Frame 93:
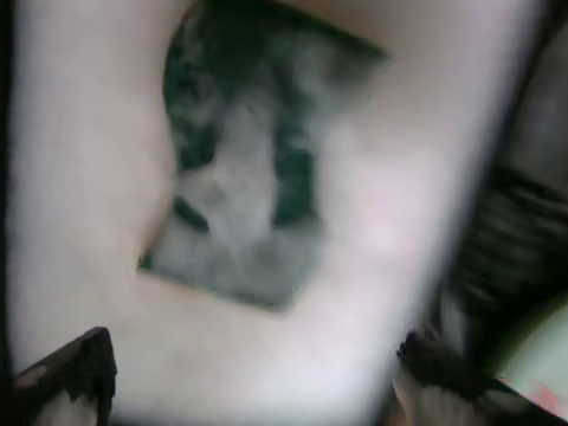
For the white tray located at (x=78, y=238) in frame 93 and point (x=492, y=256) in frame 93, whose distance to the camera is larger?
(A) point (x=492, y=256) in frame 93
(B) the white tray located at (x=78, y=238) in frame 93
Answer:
A
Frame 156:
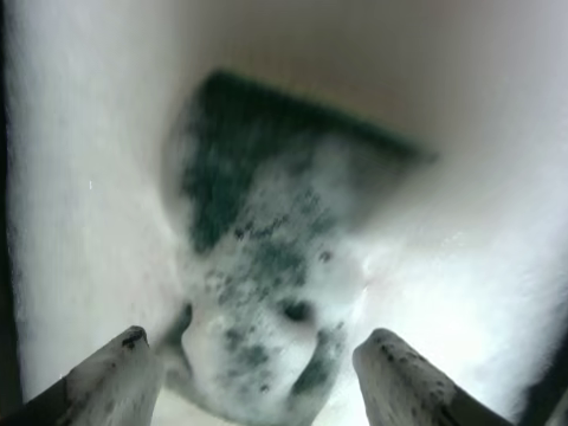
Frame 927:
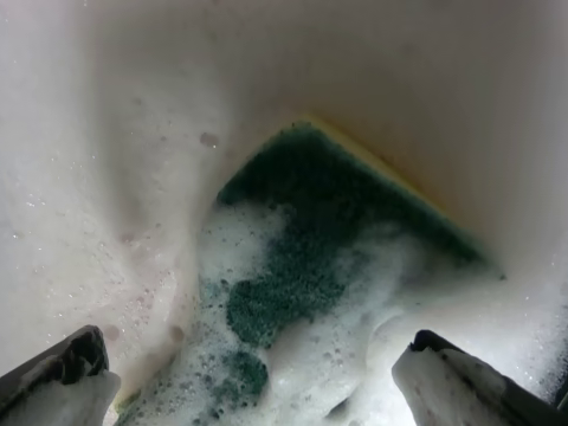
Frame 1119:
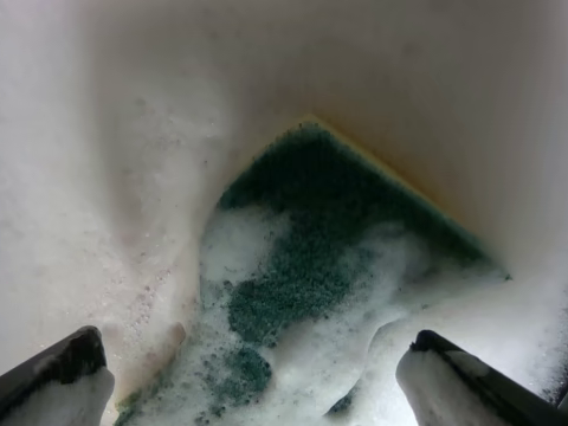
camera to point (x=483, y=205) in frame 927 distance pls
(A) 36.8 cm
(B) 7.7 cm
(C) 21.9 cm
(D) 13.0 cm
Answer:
D
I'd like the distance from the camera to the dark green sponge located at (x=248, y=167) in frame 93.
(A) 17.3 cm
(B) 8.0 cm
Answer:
A
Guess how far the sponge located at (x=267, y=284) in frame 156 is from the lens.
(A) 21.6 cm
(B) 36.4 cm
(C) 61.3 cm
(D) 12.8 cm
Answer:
D
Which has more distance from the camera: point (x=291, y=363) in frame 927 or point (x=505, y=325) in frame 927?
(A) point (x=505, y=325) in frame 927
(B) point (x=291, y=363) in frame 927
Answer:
A
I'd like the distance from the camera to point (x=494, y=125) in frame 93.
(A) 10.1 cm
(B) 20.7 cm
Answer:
B
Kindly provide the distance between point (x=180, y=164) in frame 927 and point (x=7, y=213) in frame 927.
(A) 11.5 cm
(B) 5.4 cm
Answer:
B
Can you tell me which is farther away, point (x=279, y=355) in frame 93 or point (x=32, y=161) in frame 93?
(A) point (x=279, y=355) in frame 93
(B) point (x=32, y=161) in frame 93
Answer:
A
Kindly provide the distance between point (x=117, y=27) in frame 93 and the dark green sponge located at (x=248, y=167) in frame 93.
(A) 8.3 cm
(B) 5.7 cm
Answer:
A
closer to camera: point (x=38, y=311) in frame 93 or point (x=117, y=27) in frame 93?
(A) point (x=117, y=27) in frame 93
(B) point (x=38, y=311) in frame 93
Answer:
A
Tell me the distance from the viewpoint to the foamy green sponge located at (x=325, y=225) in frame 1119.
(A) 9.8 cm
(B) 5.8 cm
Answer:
A
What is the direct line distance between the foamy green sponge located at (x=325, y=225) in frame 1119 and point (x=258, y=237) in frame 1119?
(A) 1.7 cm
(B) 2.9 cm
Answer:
A
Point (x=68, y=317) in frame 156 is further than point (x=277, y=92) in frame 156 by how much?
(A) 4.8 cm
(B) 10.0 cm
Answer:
A
